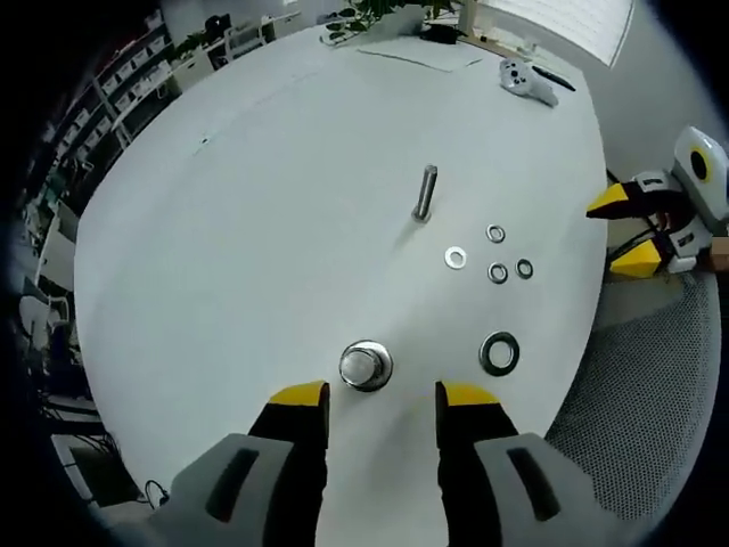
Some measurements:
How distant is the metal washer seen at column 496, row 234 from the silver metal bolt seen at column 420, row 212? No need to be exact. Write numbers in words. Eight centimetres
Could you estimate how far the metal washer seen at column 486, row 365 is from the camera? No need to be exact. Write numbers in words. Seventeen centimetres
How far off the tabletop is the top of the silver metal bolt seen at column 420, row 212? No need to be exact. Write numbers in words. Six centimetres
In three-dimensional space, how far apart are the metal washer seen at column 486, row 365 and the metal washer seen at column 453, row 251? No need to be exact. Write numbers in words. Ten centimetres
